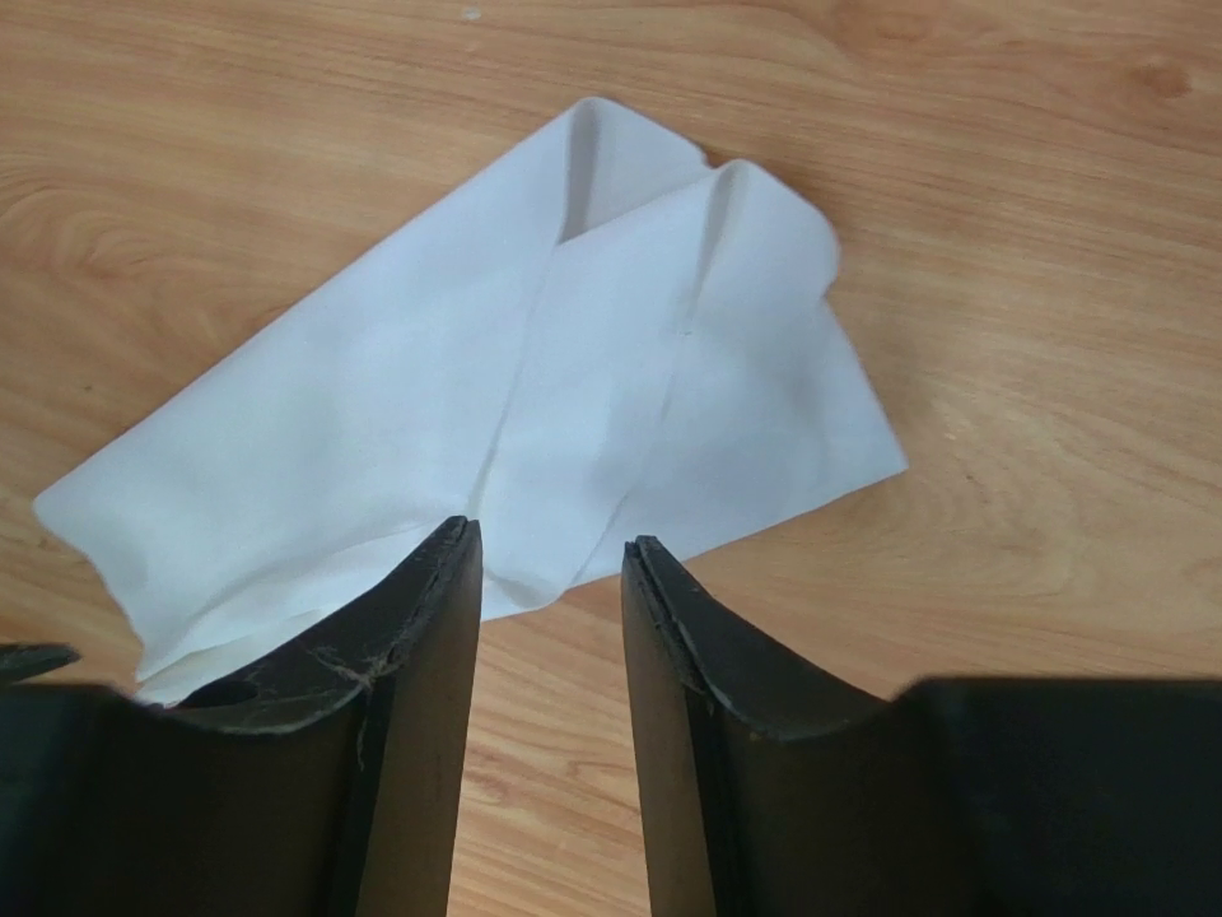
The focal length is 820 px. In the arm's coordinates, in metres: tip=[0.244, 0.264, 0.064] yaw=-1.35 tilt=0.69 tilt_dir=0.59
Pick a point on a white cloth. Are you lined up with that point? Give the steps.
White cloth: at (565, 373)
Spot straight below the gripper: (609, 480)
Gap right in the image ≈ -0.010 m
Gap up in the image ≈ 0.025 m
Image right, in the arm's axes = (cos(yaw), sin(yaw)) = (cos(-1.35), sin(-1.35)) = (0.219, -0.976)
Image up, in the arm's axes = (-sin(yaw), cos(yaw)) = (0.976, 0.219)
Move = gap right × image right + gap up × image up = -0.010 × (0.219, -0.976) + 0.025 × (0.976, 0.219) = (0.022, 0.015) m
Goal = tip + move = (0.244, 0.264) + (0.022, 0.015) = (0.266, 0.279) m
Distance to move = √(0.022² + 0.015²) = 0.027 m
Lined up (within 0.02 m)? 0.027 ≥ 0.02, so no
